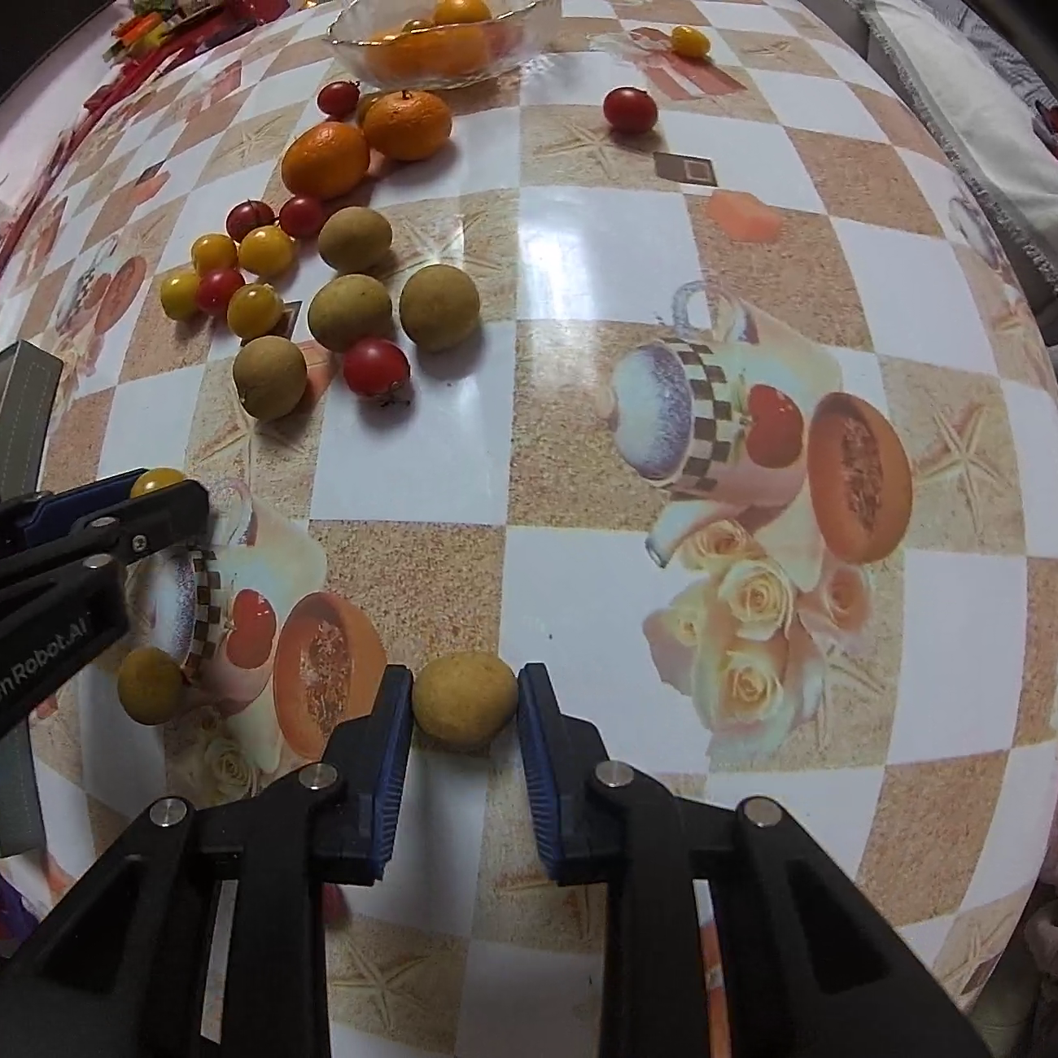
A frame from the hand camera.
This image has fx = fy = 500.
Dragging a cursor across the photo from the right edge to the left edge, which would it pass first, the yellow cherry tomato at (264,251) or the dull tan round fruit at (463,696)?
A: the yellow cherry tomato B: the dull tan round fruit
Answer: B: the dull tan round fruit
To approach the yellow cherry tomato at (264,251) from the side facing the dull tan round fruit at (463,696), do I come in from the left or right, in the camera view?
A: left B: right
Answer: B: right
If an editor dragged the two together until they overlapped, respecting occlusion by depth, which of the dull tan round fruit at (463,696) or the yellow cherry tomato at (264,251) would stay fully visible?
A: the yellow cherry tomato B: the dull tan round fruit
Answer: B: the dull tan round fruit
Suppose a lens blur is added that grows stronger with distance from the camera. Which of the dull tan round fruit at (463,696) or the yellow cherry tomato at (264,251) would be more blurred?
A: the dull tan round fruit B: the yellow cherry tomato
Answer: B: the yellow cherry tomato
